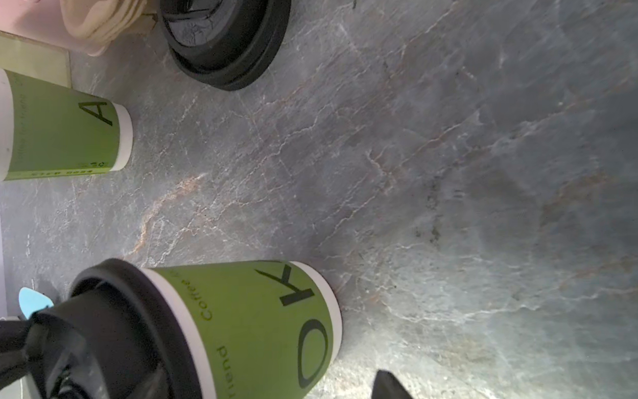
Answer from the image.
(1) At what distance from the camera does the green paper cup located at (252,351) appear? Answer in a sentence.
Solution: The green paper cup located at (252,351) is at a depth of 12.0 centimetres.
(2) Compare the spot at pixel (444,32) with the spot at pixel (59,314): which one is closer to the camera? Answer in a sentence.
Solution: Checking the spot at pixel (444,32) against the spot at pixel (59,314), the one with less depth is the spot at pixel (59,314).
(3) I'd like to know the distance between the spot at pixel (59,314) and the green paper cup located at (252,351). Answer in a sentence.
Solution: The distance from the spot at pixel (59,314) to the green paper cup located at (252,351) is 6.5 centimetres.
